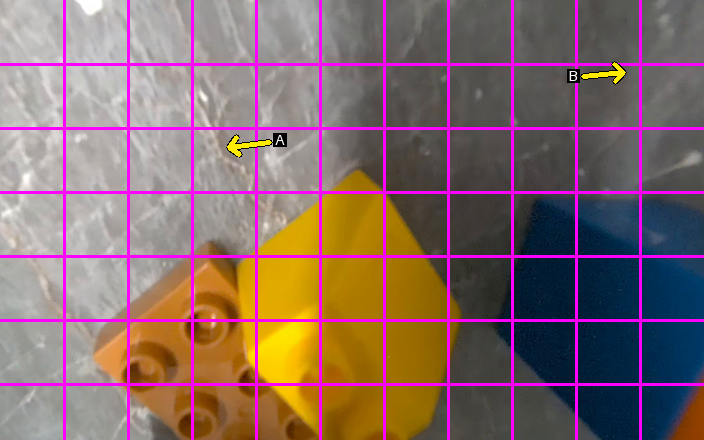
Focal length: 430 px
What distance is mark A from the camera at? 78mm.
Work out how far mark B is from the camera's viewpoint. 96mm.
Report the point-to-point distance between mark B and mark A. 74mm.
